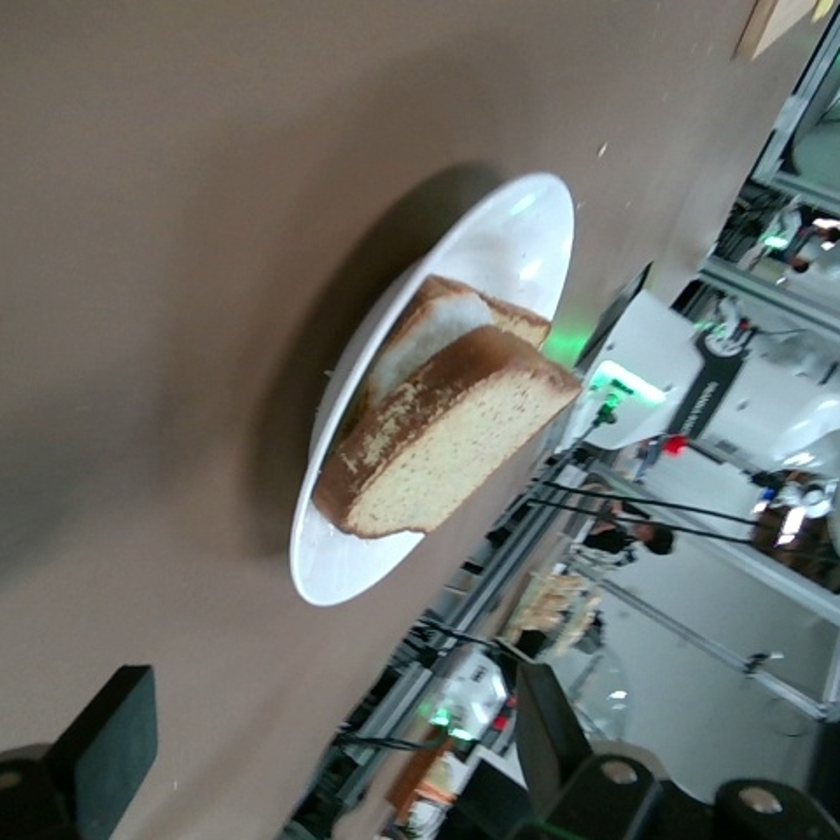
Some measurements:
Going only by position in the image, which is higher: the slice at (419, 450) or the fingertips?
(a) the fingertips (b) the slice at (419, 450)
(b)
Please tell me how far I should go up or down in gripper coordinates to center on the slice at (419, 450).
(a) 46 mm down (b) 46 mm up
(b)
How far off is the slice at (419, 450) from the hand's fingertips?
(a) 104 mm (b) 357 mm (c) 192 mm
(a)
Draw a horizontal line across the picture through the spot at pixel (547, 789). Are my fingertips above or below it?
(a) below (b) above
(b)
